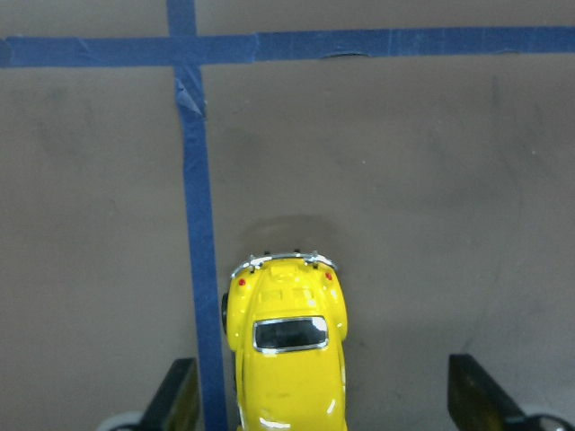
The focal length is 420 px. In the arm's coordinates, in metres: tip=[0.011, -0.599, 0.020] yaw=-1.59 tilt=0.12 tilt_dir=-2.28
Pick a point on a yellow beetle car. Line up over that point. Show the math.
Yellow beetle car: at (284, 314)
Where the gripper would land: (320, 368)
Offset right in the image ~ -0.014 m
Offset up in the image ~ 0.025 m
Image right, in the arm's axes = (cos(yaw), sin(yaw)) = (cos(-1.59), sin(-1.59)) = (-0.019, -1.000)
Image up, in the arm's axes = (-sin(yaw), cos(yaw)) = (1.000, -0.019)
Move = offset right * image right + offset up * image up = -0.014 * (-0.019, -1.000) + 0.025 * (1.000, -0.019) = (0.025, 0.014) m
Goal = tip + move = (0.011, -0.599) + (0.025, 0.014) = (0.036, -0.585) m
Length of the move = sqrt(0.025**2 + 0.014**2) = 0.029 m
Already lined up (within 0.02 m)? 0.029 >= 0.02, so no
